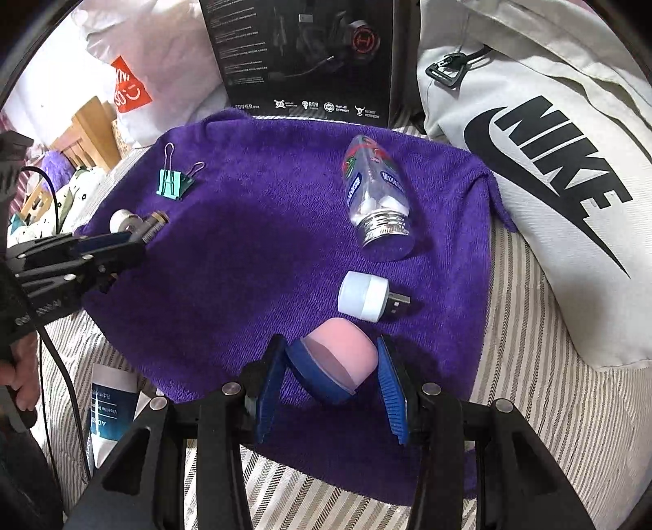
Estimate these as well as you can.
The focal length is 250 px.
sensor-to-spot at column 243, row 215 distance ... 174 millimetres
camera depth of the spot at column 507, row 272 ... 143 millimetres
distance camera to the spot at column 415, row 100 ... 210 millimetres
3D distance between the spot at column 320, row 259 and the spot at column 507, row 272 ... 128 millimetres
